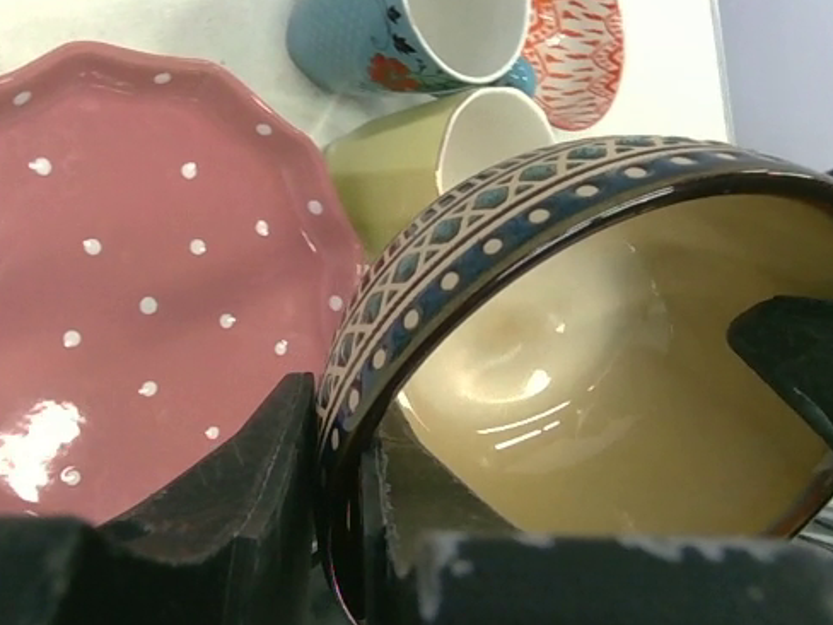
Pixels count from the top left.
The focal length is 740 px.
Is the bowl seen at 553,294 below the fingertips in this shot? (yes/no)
no
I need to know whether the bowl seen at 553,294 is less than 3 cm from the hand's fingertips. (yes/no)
no
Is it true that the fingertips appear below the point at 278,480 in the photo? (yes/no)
no
